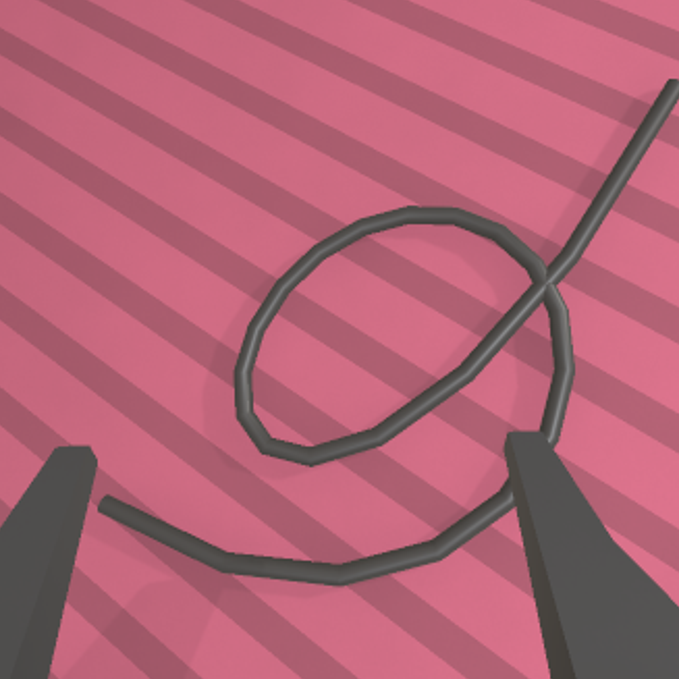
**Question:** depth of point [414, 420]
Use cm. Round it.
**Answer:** 17 cm

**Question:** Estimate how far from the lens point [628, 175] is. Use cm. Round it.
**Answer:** 17 cm

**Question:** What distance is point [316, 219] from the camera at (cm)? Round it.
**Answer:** 19 cm

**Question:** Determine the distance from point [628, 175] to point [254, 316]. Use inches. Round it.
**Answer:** 4 in

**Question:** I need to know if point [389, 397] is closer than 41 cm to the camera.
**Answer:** yes

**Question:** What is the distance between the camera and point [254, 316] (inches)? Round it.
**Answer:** 7 in

